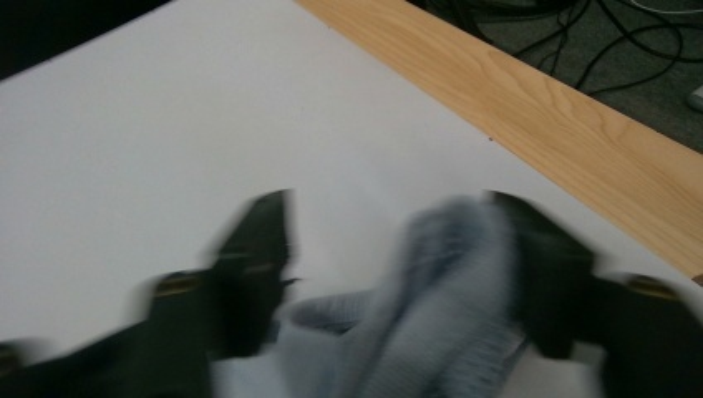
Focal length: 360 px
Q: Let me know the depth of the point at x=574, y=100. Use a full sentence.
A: The distance from the camera to the point at x=574, y=100 is 10.8 inches.
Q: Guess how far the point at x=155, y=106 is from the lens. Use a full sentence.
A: The estimated depth of the point at x=155, y=106 from the camera is 12.7 inches.
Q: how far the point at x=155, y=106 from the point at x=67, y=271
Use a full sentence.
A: The 3D distance between the point at x=155, y=106 and the point at x=67, y=271 comes to 6.2 inches.
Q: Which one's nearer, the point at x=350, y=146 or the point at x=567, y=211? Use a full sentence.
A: Between the point at x=350, y=146 and the point at x=567, y=211, the one that comes first in depth is the point at x=567, y=211.
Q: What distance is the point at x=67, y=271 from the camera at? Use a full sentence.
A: Judging by eye, the point at x=67, y=271 is 9.3 inches from the camera.
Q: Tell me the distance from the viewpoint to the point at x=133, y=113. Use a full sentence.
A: The point at x=133, y=113 has a depth from the camera of 12.6 inches.
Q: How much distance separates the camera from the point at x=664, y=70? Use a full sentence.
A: Along the camera's viewing axis, the point at x=664, y=70 is 43.2 inches out.
